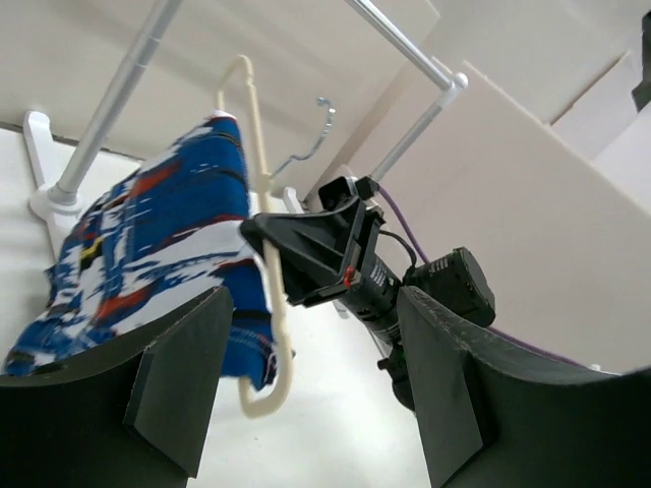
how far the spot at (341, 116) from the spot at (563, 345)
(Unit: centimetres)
67.2 cm

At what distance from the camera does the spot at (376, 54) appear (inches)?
34.3 in

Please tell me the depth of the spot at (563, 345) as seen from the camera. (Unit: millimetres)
676 mm

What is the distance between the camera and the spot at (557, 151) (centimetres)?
71.0 cm

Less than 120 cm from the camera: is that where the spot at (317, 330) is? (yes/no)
yes

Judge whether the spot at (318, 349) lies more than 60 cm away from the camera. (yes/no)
yes

